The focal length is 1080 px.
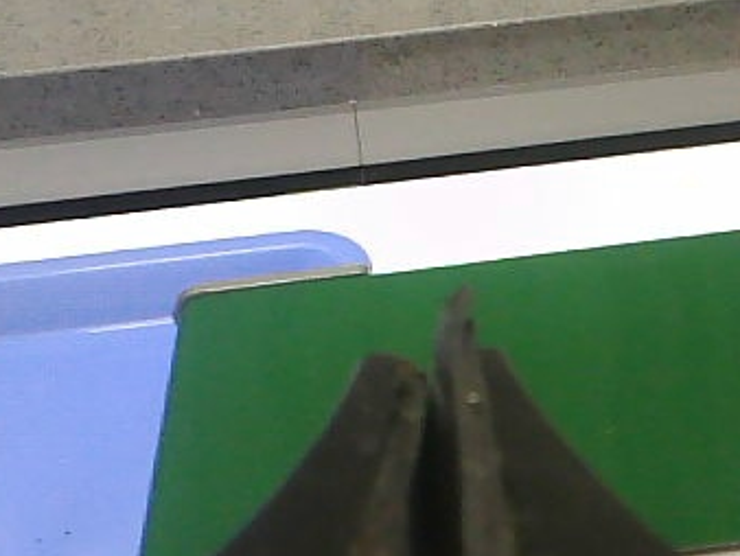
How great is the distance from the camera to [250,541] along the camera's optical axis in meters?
0.08

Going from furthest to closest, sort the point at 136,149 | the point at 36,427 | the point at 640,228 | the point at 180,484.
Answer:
1. the point at 136,149
2. the point at 640,228
3. the point at 36,427
4. the point at 180,484

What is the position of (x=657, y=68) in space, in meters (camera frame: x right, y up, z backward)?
(0.157, 0.114, -0.576)

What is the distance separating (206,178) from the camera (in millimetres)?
610

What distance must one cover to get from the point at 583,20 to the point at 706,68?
0.258 feet

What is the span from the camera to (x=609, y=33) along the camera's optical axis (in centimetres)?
56.0

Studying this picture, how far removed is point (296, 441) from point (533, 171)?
0.28 metres

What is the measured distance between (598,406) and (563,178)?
0.25m

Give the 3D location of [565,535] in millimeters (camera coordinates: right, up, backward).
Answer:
(14, -18, -77)

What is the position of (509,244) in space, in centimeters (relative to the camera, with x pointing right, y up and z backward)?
(7.2, 1.7, -55.6)

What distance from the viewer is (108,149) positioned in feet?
1.94

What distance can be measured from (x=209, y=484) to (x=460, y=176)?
0.29 m

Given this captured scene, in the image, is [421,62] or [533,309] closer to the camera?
[533,309]

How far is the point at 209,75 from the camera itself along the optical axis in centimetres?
56.3

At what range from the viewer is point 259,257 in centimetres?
52.2

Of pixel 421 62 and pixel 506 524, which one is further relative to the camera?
pixel 421 62

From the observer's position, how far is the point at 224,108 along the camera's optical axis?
1.898 feet

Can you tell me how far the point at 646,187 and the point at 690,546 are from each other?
29.2 centimetres

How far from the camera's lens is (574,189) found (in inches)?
23.13

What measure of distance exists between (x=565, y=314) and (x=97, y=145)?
0.981ft

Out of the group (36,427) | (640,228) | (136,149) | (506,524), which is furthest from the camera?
(136,149)

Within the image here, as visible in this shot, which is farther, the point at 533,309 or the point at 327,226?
the point at 327,226

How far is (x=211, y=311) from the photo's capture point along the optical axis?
431 mm
